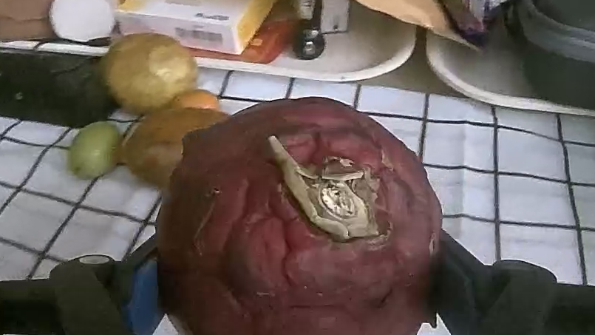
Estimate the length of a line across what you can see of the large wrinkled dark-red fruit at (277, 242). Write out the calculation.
True size: about 5.8 cm
Endpoints: (157, 242), (440, 242)
Apparent size = 440 - 157 = 283 px
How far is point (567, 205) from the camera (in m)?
0.29
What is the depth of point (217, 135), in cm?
11.8
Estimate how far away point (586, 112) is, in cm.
32.9
